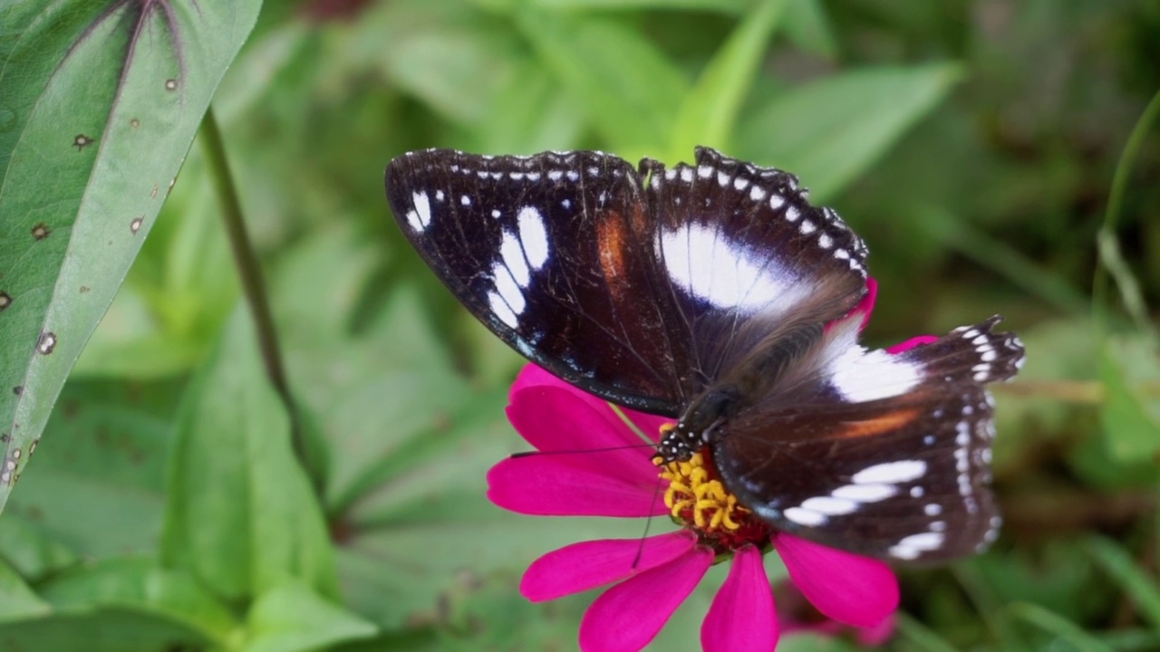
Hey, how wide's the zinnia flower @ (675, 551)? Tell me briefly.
roughly 46 mm
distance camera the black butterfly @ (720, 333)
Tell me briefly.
I'd say 192 mm.
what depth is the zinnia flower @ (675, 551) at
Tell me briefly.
The depth is 179 mm.
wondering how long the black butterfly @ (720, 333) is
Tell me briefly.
That's around 75 mm.
